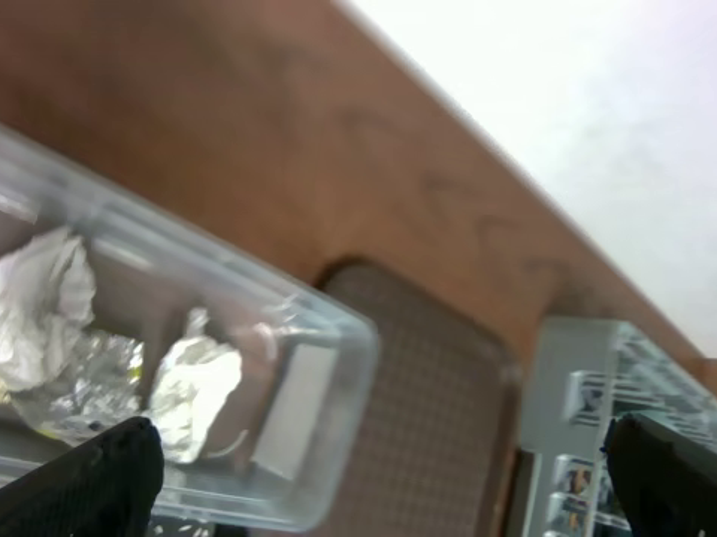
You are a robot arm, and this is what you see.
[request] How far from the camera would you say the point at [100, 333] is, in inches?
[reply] 11.7
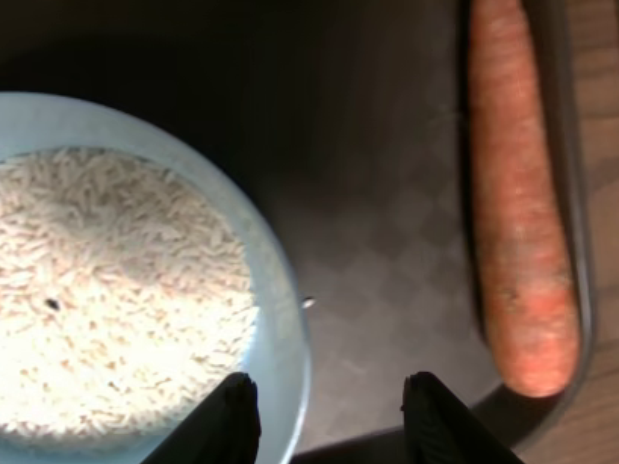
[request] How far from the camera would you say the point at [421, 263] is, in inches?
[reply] 6.4
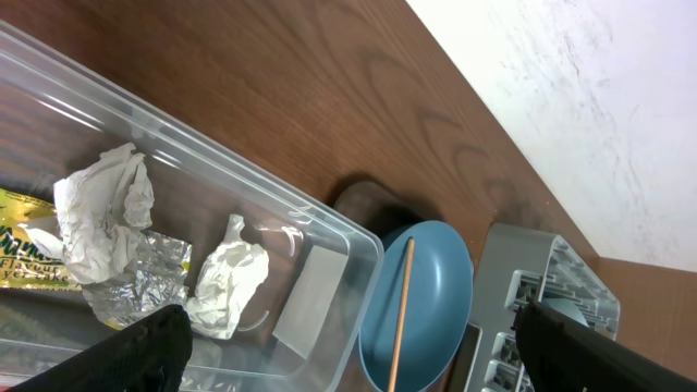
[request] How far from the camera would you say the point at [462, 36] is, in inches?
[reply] 17.8
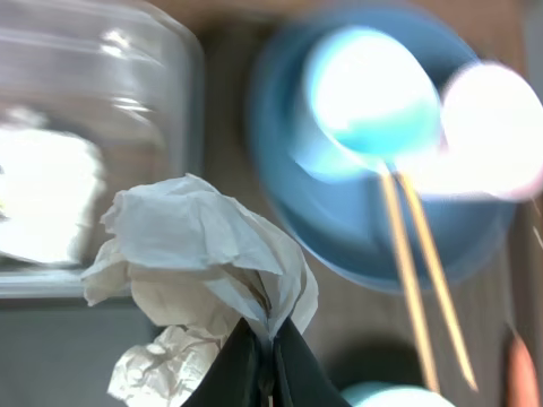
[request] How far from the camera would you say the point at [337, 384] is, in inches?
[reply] 10.6
